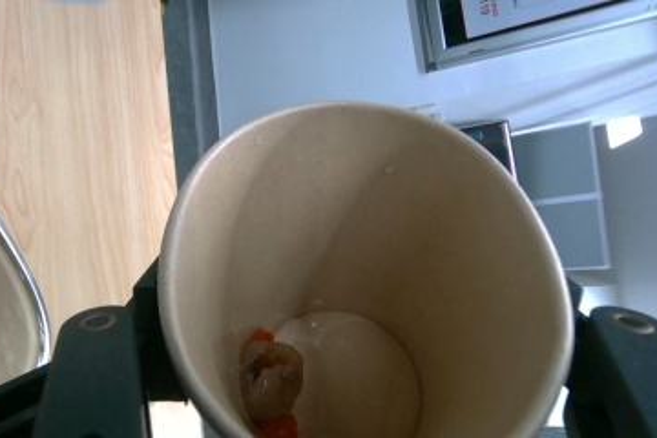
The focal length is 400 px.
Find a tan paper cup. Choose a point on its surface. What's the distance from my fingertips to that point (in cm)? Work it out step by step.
Where the fingertips would meet: pixel (334, 249), depth ~ 11.2 cm
Tan paper cup: pixel (356, 241), depth ~ 13.7 cm
Ahead = object depth - fingertip depth = 13.7 - 11.2 = 2.5 cm
Right of the fingertips ~ 1.0 cm
Down from the fingertips ~ -0.1 cm
Distance = sqrt(ahead**2 + right**2 + down**2) = sqrt(2.5**2 + 1.0**2 + (-0.1)**2) = 2.7 cm
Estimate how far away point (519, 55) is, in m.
1.27
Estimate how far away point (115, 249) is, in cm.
37.0
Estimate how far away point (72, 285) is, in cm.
32.2
